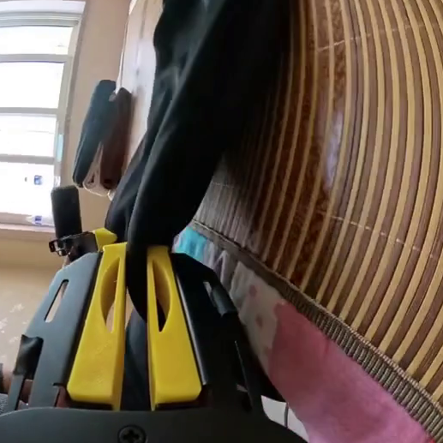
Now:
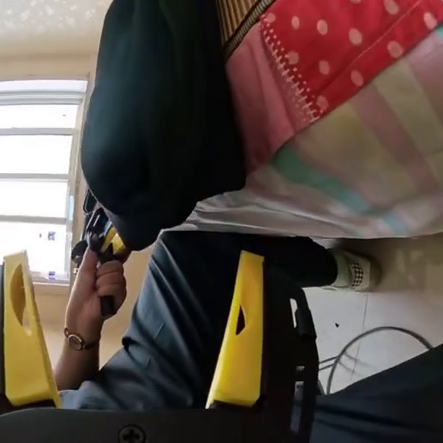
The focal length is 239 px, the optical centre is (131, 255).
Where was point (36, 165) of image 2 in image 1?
[21, 98]
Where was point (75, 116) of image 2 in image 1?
[69, 40]
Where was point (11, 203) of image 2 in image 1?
out of view
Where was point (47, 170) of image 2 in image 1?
[34, 103]
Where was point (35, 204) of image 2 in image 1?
[20, 142]
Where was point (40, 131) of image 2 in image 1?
[27, 58]
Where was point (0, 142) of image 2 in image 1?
out of view
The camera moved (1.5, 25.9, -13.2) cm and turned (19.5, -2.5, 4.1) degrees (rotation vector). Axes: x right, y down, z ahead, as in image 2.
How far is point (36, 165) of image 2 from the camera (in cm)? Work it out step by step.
In image 1: (21, 98)
Lens distortion: too large to triangulate
Estimated depth ≈ 224.1 cm
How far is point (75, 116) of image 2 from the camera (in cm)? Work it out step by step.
In image 1: (69, 40)
Lens distortion: too large to triangulate
Estimated depth ≈ 228.3 cm
